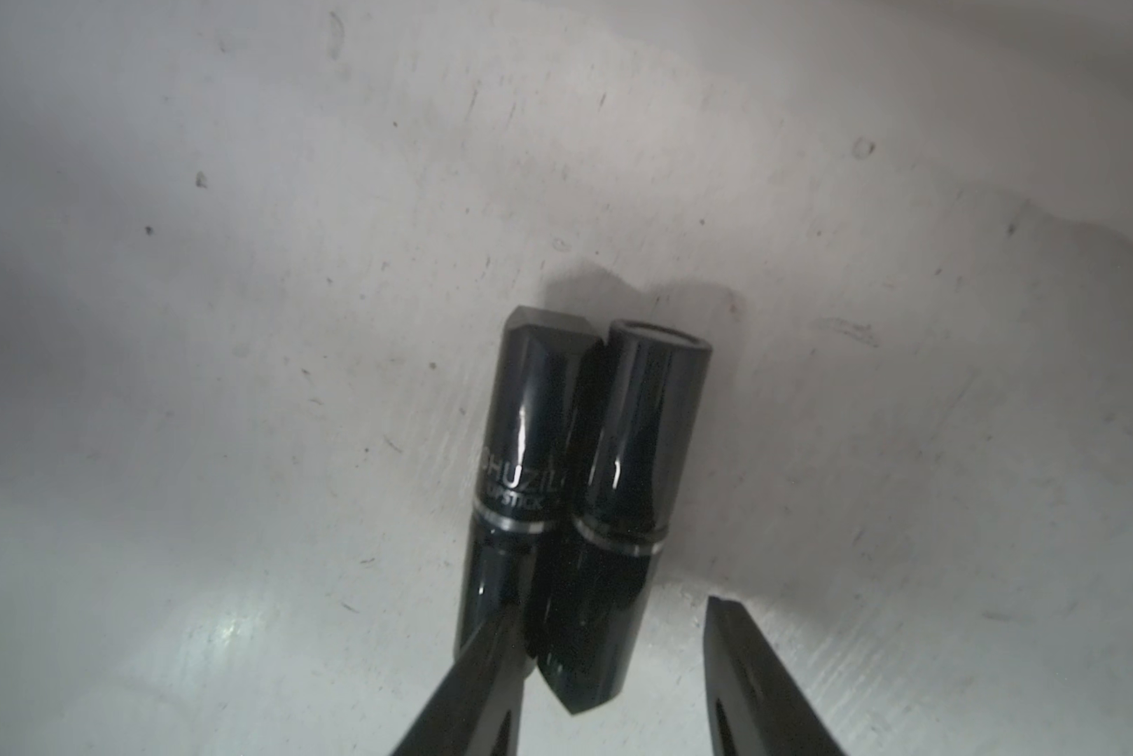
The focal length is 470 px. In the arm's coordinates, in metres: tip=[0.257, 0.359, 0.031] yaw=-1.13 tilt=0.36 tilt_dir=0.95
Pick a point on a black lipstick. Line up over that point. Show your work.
Black lipstick: at (655, 357)
Spot straight below the gripper: (606, 617)
Gap right in the image: about 0.009 m
Gap up in the image: about 0.051 m
Image right, in the arm's axes = (cos(yaw), sin(yaw)) = (cos(-1.13), sin(-1.13)) = (0.427, -0.904)
Image up, in the arm's axes = (-sin(yaw), cos(yaw)) = (0.904, 0.427)
Move = gap right * image right + gap up * image up = 0.009 * (0.427, -0.904) + 0.051 * (0.904, 0.427) = (0.050, 0.014) m
Goal = tip + move = (0.257, 0.359) + (0.050, 0.014) = (0.307, 0.373) m
Length of the move = sqrt(0.050^2 + 0.014^2) = 0.052 m
Lined up to begin with (within 0.02 m)? 0.052 >= 0.02, so no
